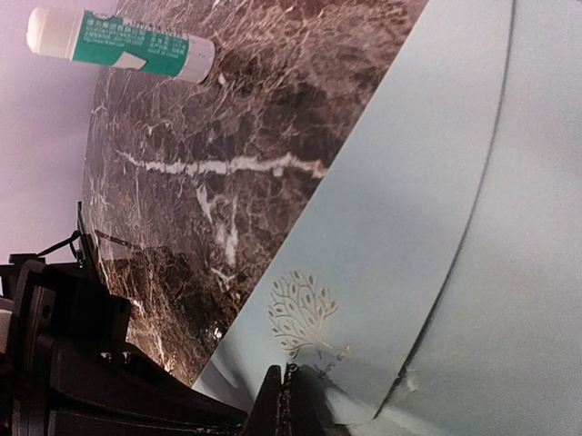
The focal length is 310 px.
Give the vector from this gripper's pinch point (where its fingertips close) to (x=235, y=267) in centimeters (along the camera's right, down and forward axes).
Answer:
(-1.9, -3.3, 2.8)

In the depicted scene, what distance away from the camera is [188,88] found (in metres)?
0.153

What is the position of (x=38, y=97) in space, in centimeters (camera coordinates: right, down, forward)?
(-42.6, -21.2, 40.1)

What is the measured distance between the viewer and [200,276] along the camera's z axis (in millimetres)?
143

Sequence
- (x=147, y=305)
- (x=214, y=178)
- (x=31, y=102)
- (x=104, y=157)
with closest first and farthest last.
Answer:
(x=214, y=178), (x=147, y=305), (x=104, y=157), (x=31, y=102)

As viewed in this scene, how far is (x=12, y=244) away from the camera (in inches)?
18.75

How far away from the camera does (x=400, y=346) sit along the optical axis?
0.069m

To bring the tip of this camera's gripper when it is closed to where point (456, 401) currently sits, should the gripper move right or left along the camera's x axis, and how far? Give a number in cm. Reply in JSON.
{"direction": "right", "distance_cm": 4.0}

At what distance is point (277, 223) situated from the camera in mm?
103

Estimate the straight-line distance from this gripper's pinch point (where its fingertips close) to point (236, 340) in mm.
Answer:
34

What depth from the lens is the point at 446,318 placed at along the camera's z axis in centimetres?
6.0

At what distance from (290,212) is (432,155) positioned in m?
0.048

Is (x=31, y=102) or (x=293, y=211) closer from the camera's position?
(x=293, y=211)

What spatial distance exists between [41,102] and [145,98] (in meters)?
0.392

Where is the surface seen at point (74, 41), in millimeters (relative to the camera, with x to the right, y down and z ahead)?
(-83, -71, 91)

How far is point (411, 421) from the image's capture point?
6.5cm

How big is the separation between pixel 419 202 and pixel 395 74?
0.108 ft

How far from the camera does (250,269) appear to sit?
0.114 metres

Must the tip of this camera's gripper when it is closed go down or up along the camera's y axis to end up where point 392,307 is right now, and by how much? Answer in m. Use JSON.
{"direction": "up", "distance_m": 0.030}

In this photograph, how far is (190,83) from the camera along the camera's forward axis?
0.152 metres

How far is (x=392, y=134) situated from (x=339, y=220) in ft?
0.088

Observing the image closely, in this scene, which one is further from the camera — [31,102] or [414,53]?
[31,102]

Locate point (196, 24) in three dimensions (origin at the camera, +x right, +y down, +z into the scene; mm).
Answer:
(-49, -112, 151)

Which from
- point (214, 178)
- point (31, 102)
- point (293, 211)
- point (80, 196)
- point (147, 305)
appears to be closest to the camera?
point (293, 211)

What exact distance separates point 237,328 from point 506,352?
9.8 cm

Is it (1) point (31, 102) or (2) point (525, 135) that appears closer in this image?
(2) point (525, 135)

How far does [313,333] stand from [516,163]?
7.2 centimetres
